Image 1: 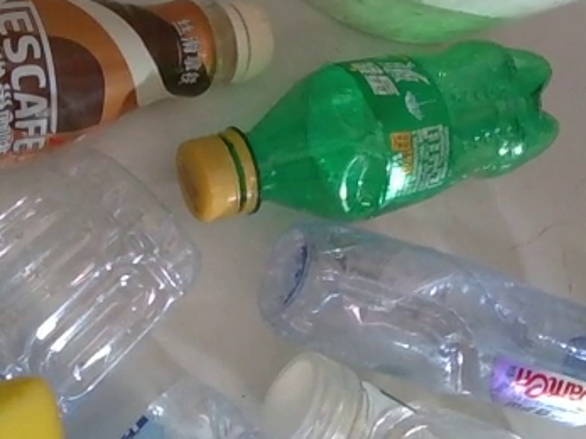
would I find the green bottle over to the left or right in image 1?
right
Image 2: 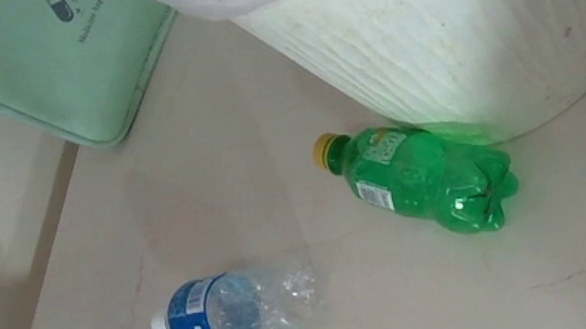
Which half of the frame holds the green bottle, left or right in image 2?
right
